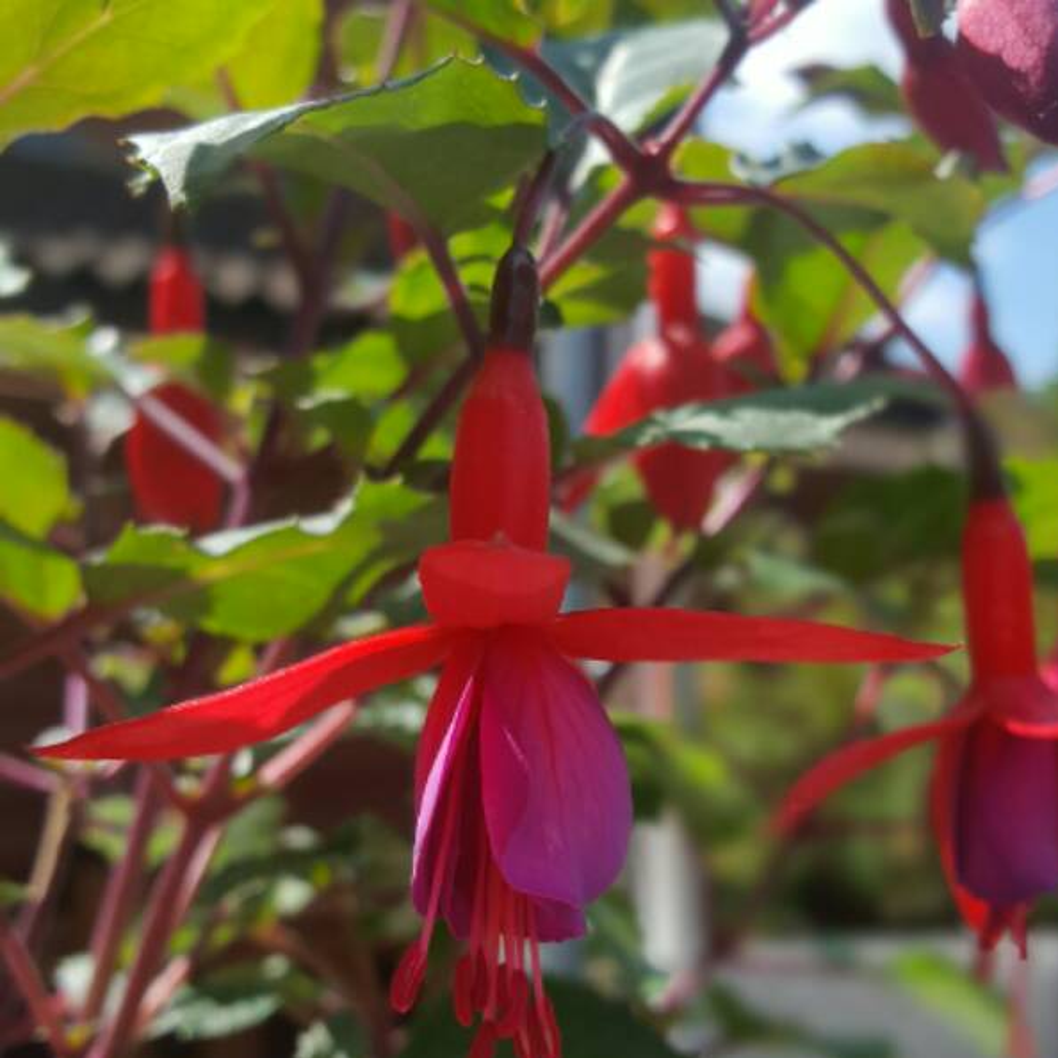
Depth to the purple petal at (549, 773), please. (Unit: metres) 0.214 metres
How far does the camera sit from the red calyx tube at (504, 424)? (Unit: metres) 0.228 metres
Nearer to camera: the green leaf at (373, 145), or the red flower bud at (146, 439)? the green leaf
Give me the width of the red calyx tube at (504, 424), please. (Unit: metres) 0.007 metres
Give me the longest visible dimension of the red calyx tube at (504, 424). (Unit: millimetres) 25 millimetres
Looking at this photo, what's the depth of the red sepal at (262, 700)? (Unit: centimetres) 21.3 centimetres
